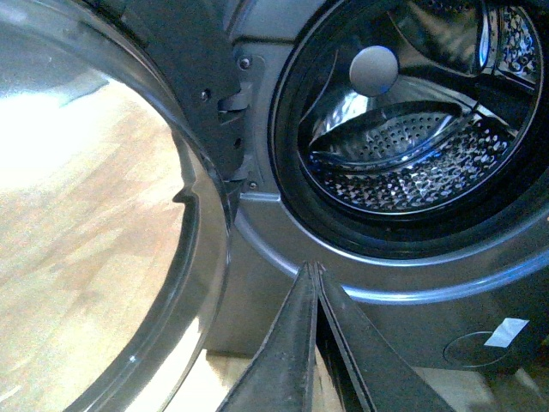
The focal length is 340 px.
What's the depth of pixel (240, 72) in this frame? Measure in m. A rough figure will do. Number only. 0.35
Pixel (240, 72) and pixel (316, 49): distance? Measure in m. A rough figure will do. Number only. 0.08
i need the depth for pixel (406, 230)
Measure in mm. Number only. 517
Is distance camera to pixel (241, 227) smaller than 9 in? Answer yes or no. No.
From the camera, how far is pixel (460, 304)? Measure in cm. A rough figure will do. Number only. 53
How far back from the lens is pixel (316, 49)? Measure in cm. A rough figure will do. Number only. 35
